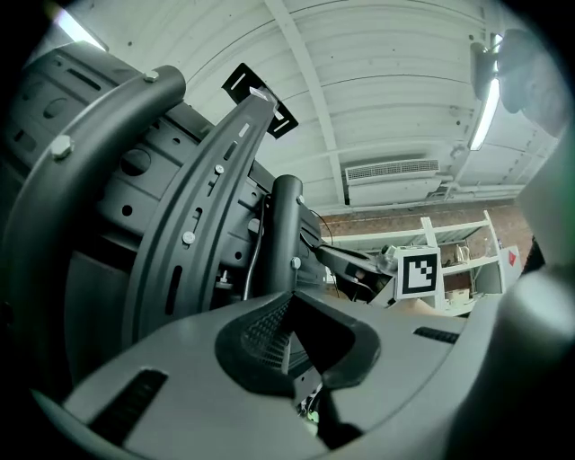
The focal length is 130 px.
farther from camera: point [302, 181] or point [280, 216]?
point [302, 181]

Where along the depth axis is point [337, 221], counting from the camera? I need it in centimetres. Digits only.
223.9

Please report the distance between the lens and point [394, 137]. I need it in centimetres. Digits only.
119.3

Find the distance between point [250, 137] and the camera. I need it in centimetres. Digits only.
20.0

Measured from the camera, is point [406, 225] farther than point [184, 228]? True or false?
true

